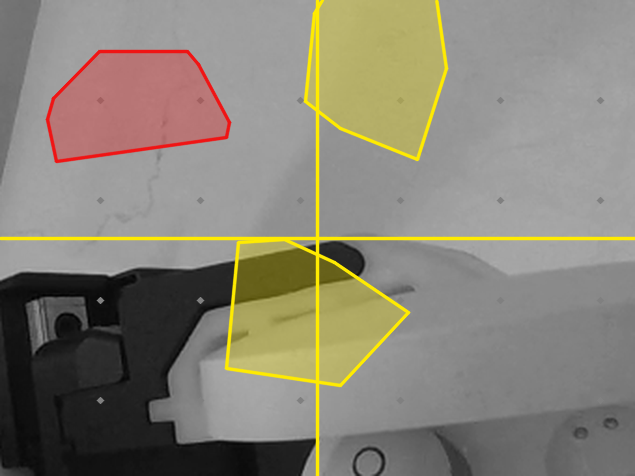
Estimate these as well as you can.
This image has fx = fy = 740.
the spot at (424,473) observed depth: 8 centimetres
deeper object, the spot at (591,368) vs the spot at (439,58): the spot at (439,58)
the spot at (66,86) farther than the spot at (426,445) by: 53 centimetres
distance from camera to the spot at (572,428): 9 centimetres
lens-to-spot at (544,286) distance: 8 centimetres
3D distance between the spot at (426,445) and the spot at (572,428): 2 centimetres
